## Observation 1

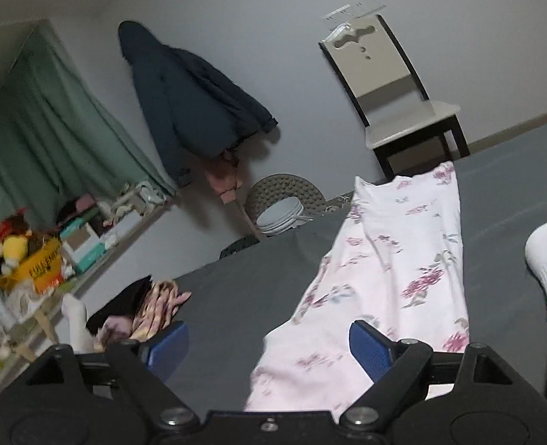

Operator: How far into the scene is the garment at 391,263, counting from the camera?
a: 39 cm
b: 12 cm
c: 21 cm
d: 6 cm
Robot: a: 39 cm
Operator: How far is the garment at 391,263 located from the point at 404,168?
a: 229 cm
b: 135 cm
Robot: b: 135 cm
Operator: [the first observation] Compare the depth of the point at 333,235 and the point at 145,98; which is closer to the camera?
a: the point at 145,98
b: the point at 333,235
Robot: b: the point at 333,235
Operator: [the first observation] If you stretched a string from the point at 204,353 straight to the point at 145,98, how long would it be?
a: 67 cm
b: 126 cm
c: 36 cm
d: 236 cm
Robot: b: 126 cm
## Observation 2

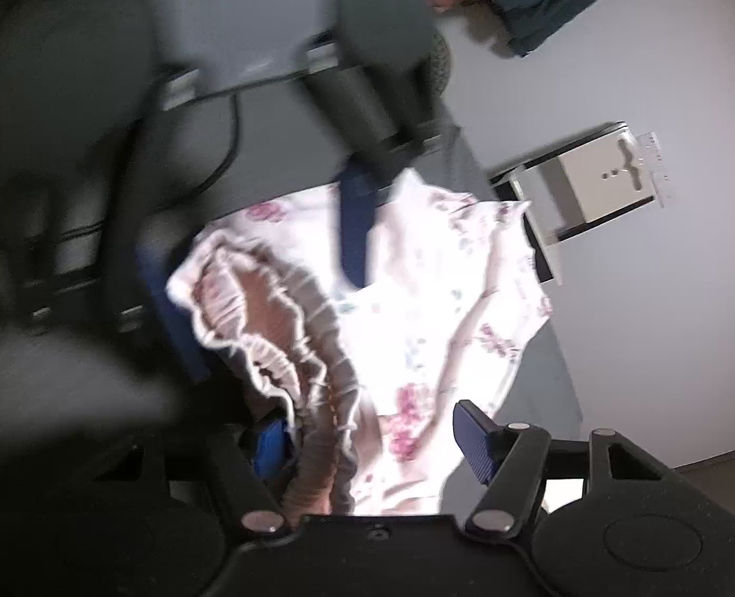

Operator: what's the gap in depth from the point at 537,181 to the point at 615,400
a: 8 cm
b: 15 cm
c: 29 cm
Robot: c: 29 cm
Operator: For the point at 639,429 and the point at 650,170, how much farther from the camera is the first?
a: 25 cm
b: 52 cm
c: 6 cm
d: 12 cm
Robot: b: 52 cm
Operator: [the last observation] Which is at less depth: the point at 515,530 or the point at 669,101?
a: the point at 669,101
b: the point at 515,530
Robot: b: the point at 515,530
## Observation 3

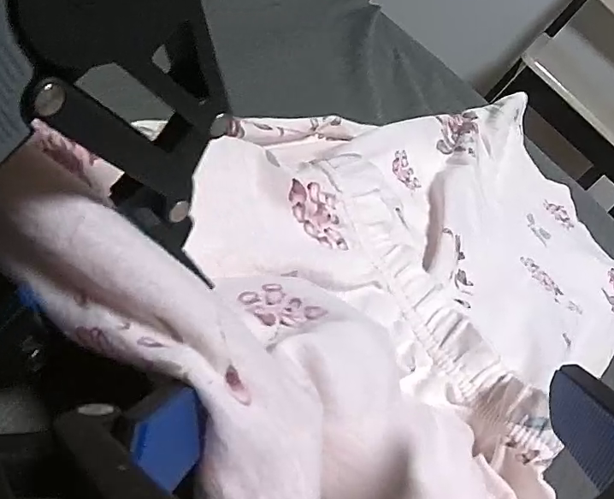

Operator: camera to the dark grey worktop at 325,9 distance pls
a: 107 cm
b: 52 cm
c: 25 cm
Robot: b: 52 cm
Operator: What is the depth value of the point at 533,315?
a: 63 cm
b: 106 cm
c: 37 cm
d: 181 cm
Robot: c: 37 cm
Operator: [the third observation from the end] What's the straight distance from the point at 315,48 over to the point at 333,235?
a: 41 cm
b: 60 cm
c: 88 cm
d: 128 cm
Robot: d: 128 cm
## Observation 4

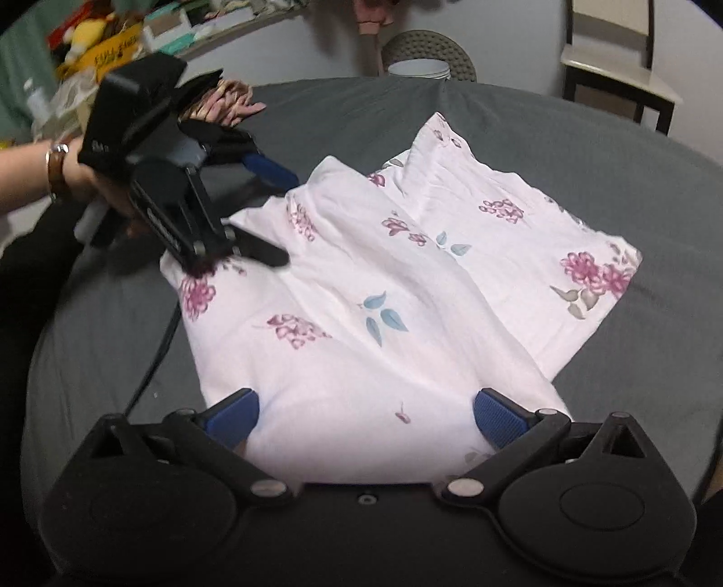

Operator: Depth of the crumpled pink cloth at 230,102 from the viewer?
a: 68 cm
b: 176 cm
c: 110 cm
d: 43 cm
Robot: d: 43 cm
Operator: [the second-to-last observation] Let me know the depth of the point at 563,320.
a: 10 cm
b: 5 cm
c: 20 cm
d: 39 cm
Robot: d: 39 cm
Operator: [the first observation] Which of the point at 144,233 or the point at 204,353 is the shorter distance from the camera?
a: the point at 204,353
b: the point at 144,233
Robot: a: the point at 204,353
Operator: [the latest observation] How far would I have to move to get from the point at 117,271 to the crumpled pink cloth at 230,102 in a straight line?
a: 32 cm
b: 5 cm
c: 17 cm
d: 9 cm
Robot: a: 32 cm
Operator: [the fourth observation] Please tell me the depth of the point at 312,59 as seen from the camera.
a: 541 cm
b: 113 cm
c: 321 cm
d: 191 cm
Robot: b: 113 cm
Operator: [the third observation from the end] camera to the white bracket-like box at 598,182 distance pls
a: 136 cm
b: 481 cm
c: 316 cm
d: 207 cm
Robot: a: 136 cm
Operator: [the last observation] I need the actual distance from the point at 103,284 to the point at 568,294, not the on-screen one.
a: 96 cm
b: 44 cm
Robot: b: 44 cm
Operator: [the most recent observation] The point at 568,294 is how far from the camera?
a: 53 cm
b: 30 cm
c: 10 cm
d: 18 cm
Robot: d: 18 cm
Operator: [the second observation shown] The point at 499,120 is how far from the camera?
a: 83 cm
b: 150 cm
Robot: b: 150 cm
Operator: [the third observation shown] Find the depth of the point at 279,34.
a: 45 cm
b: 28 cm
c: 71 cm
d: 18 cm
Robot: a: 45 cm
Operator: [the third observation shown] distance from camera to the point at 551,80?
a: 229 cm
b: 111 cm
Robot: b: 111 cm
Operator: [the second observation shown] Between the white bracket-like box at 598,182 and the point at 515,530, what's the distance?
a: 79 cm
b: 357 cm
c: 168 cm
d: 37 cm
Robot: c: 168 cm
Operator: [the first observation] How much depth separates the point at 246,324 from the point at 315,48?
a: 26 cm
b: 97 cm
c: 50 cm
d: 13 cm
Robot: b: 97 cm
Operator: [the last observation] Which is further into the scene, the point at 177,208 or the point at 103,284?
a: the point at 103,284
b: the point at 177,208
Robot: a: the point at 103,284
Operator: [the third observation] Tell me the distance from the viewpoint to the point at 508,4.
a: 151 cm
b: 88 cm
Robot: a: 151 cm
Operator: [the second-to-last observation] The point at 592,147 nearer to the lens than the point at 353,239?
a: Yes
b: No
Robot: b: No
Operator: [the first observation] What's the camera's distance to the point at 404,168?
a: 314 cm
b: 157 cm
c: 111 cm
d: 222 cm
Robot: b: 157 cm
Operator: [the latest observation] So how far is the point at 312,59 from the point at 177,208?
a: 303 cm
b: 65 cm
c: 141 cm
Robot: c: 141 cm
